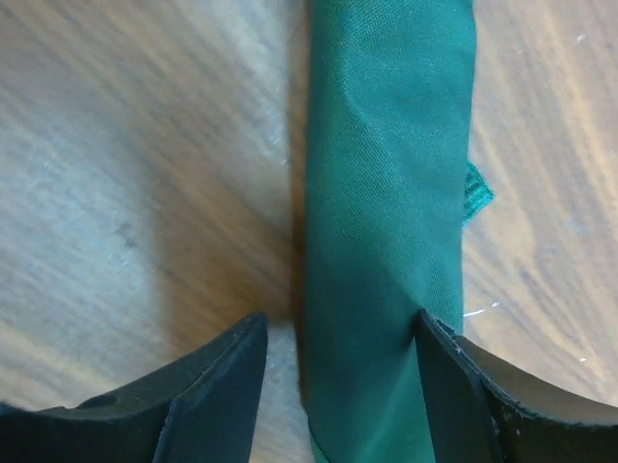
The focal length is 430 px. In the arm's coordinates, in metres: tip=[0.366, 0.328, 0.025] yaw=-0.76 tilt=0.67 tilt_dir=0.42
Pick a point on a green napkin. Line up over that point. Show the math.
Green napkin: pixel (392, 60)
Spot straight below the gripper: (340, 321)
Error right in the picture ≈ 0.015 m
Error up in the picture ≈ 0.083 m
Picture right, in the arm's axes = (cos(yaw), sin(yaw)) = (cos(-0.76), sin(-0.76)) = (0.725, -0.689)
Picture up, in the arm's axes = (-sin(yaw), cos(yaw)) = (0.689, 0.725)
Move = error right × picture right + error up × picture up = 0.015 × (0.725, -0.689) + 0.083 × (0.689, 0.725) = (0.068, 0.050) m
Goal = tip + move = (0.366, 0.328) + (0.068, 0.050) = (0.434, 0.378) m
Distance to move = √(0.068² + 0.050²) = 0.084 m
Already lined up (within 0.02 m)? 0.084 ≥ 0.02, so no
